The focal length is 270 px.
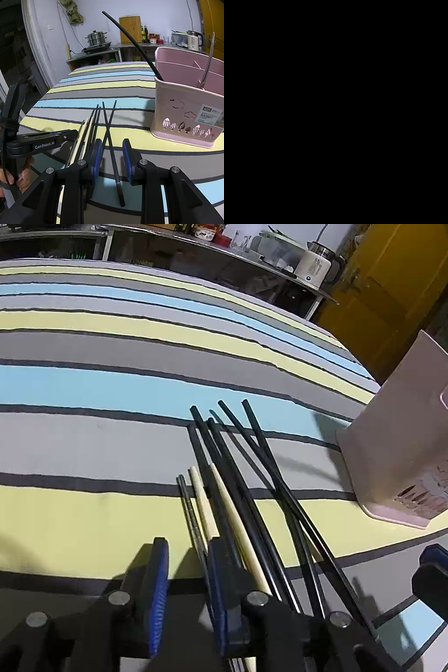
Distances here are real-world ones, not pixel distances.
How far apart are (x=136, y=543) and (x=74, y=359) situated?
14.7cm

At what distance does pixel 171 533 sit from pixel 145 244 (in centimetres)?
142.7

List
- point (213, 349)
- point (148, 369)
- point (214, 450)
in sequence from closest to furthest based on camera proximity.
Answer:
1. point (214, 450)
2. point (148, 369)
3. point (213, 349)

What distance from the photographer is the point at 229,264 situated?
1247mm

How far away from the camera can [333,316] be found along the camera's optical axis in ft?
4.37

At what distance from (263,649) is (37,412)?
0.16 meters

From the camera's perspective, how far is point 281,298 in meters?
1.46

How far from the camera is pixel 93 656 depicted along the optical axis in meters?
0.05

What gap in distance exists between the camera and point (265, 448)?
0.19 meters

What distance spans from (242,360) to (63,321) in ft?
0.60

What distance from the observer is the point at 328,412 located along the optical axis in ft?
0.92

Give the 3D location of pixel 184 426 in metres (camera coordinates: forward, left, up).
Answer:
(0.176, 0.025, 0.014)

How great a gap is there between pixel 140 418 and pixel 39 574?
10.9cm

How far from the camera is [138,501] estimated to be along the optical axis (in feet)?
0.43

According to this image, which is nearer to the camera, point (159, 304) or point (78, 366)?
point (78, 366)

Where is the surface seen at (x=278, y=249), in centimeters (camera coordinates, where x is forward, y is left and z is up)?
(111.7, -31.6, 101.8)

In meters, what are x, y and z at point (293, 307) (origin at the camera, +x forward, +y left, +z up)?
(1.418, -0.425, 0.820)

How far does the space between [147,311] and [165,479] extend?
0.22 meters

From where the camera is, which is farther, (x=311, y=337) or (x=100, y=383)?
(x=311, y=337)

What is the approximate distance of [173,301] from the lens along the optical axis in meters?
0.32

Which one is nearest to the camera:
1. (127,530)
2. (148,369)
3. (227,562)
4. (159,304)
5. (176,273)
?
(227,562)

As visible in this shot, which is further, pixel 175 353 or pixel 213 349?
pixel 213 349

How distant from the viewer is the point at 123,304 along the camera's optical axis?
0.27 m
